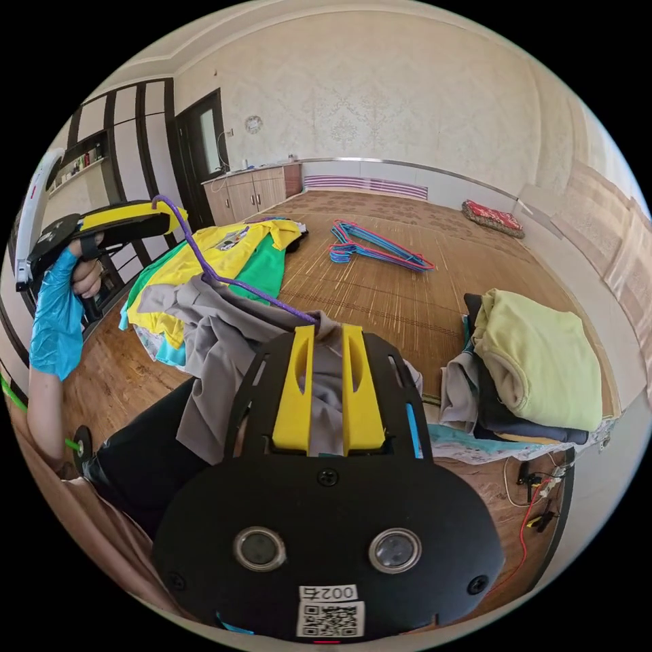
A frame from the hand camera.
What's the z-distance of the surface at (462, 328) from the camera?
Around 0.440m.
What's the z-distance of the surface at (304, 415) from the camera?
Around 0.068m.
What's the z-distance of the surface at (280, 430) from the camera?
Around 0.062m.
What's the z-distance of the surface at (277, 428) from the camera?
Around 0.062m.
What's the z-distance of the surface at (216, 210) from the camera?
Around 1.986m.
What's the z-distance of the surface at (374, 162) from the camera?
Around 1.520m.
